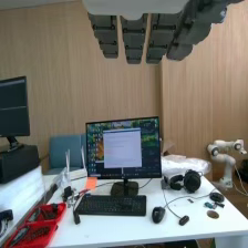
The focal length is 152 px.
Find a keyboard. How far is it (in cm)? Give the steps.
Pixel: (111, 205)
Edges: (79, 204), (145, 205)
Span in pixels = sqrt((145 - 79)**2 + (205 - 204)**2) = 66 px
Actual span ~ 43.2 cm
Distance = focal length * actual span / span in pixels = 152 * 43.2 / 66 = 99.5 cm
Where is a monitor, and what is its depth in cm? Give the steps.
Pixel: (123, 148)
Edges: (86, 153), (159, 150)
Span in pixels = sqrt((159 - 86)**2 + (153 - 150)**2) = 73 px
Actual span ~ 53.9 cm
Distance = focal length * actual span / span in pixels = 152 * 53.9 / 73 = 112.2 cm
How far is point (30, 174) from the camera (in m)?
1.19
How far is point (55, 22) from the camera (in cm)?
266.3
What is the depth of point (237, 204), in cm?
217.0
